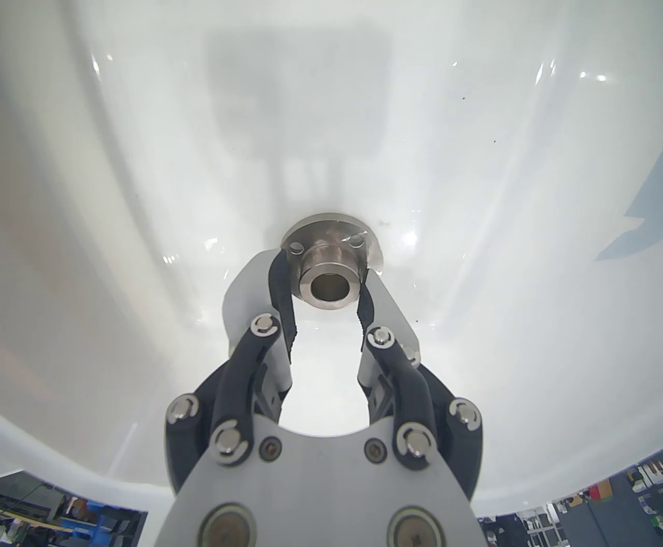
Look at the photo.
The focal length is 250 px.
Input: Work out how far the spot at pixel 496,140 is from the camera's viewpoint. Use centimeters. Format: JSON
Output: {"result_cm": 10}
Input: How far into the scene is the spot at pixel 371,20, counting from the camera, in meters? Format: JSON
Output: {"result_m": 0.08}
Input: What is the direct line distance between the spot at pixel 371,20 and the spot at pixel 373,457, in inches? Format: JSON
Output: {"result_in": 5}
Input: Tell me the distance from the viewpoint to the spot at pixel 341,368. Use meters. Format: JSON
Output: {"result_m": 0.20}
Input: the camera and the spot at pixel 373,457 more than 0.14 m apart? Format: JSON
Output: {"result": false}
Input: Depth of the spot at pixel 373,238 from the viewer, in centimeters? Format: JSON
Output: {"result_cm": 13}
